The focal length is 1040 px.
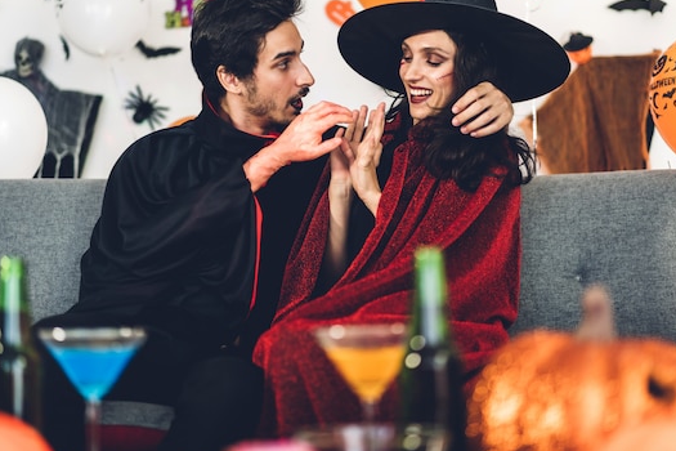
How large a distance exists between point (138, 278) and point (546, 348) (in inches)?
59.2

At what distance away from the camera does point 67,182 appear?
9.60 feet

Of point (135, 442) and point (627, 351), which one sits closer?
point (627, 351)

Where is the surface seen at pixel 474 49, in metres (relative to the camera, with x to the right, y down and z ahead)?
(0.35, -0.45, 2.65)

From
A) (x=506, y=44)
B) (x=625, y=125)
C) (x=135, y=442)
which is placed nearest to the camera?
(x=135, y=442)

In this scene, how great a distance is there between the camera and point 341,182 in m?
2.65

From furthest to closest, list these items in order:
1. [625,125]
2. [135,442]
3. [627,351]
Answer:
[625,125] → [135,442] → [627,351]

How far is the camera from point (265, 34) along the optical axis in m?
2.89

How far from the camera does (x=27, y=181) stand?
2922mm

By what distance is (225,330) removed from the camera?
2.53 m

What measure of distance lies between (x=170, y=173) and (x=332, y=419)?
37.1 inches

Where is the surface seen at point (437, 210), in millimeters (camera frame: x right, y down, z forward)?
(240, -36, 2530)

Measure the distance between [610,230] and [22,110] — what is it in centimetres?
224

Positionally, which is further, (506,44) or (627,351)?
(506,44)

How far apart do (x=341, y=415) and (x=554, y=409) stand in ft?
3.02

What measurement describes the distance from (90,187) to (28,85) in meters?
2.01

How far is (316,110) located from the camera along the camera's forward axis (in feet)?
8.50

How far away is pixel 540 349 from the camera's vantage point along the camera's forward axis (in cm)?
128

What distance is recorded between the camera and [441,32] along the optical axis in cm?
266

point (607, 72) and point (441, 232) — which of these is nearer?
point (441, 232)

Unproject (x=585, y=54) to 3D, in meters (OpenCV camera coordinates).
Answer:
(1.08, -0.74, 4.56)

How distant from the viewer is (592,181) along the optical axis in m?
2.72

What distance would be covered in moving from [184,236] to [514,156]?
0.85 meters
